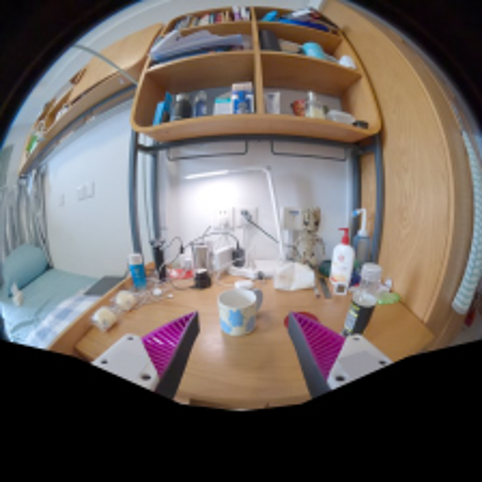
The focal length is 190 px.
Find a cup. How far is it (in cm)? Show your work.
Position in the image: (237, 308)
Opposite edges: (220, 312), (257, 312)
Size in the image = 257 - 220 = 37 px
Real size ≈ 7.6 cm
Distance = focal length * real size / size in the image = 190 * 7.6 / 37 = 39.0 cm
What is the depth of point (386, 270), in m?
0.521
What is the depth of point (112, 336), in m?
0.327
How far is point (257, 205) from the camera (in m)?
0.765
